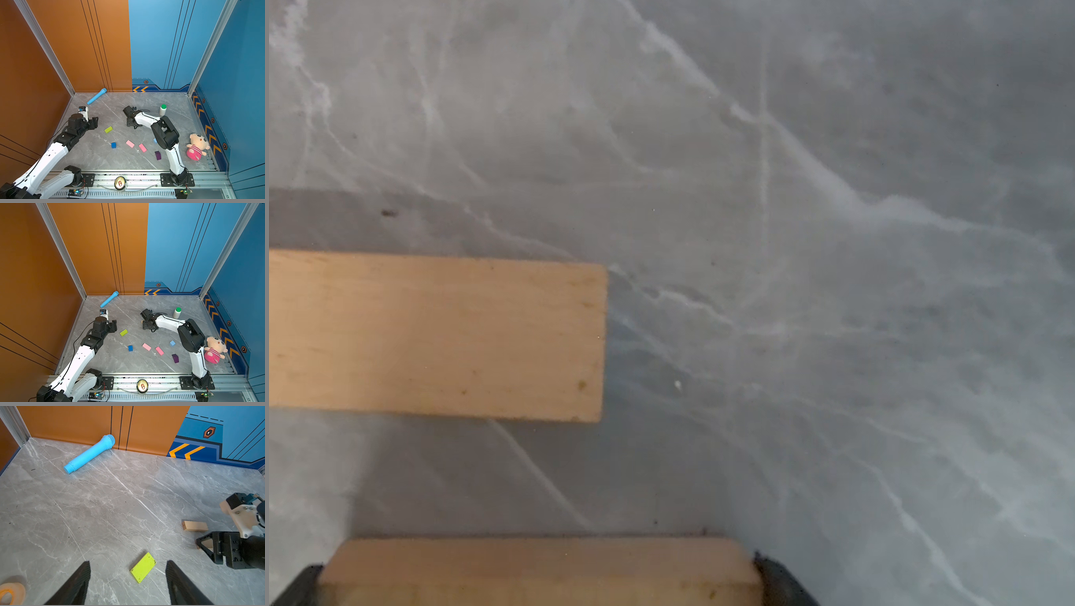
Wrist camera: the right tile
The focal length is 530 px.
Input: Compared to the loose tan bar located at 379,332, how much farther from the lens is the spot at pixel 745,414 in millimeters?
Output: Just about 31 mm.
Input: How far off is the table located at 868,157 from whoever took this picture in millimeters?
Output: The table located at 868,157 sits about 113 mm away.
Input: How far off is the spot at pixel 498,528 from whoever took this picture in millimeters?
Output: It's 99 mm away.
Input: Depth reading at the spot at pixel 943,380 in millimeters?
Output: Somewhere near 119 mm.
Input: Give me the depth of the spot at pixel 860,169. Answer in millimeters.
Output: Depth: 113 mm.
